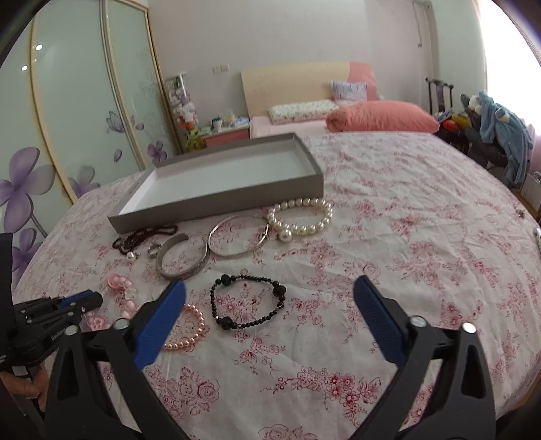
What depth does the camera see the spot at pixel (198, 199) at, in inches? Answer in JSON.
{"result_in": 9.8}
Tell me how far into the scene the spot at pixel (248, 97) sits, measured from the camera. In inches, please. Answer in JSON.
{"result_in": 75.4}
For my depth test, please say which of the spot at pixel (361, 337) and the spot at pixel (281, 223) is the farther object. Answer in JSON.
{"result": "spot at pixel (281, 223)"}
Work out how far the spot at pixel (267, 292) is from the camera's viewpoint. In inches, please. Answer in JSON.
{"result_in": 6.7}
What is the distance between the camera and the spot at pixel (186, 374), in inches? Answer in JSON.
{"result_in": 4.6}
